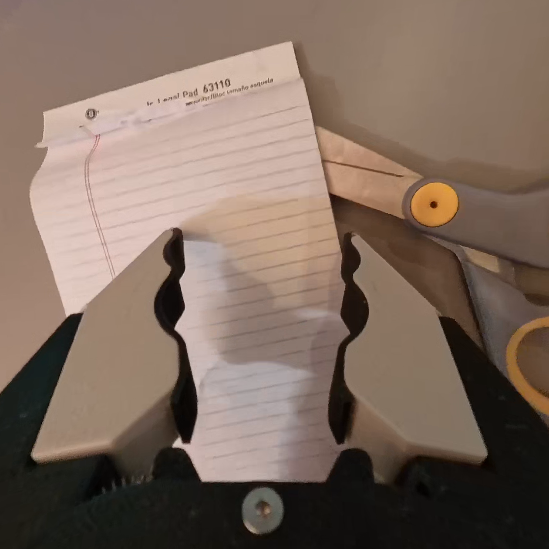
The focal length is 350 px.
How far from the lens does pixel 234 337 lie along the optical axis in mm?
159

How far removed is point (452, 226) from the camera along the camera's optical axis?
14.1 centimetres

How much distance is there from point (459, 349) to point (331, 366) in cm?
7.8

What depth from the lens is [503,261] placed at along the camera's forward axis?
0.496 feet

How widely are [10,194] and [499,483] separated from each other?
0.732 ft

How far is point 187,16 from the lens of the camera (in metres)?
0.173

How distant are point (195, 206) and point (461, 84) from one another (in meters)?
0.132

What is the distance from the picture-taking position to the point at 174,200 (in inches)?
6.52

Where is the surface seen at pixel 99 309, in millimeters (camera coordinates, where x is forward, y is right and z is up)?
(92, -46, -9)

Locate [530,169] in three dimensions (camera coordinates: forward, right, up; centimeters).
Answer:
(15.2, 11.0, 4.5)

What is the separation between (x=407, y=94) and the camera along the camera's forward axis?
15.9 cm

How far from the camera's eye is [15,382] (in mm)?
72

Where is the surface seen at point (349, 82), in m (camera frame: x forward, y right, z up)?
(0.162, 0.035, 0.089)

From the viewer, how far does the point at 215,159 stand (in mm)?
165

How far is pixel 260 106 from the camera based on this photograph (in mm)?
164
